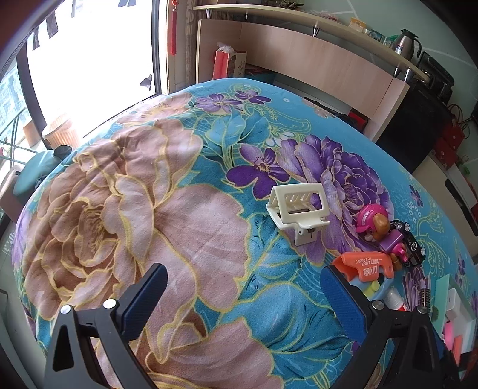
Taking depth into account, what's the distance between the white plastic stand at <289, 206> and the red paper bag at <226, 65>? Looks like 47.8 inches.
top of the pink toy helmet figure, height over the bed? Its top is 1.2 inches up.
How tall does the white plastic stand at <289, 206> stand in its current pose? It stands 1.1 inches high.
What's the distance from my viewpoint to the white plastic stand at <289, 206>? Roughly 5.9 inches from the viewpoint.
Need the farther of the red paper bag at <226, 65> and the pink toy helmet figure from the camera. It's the red paper bag.
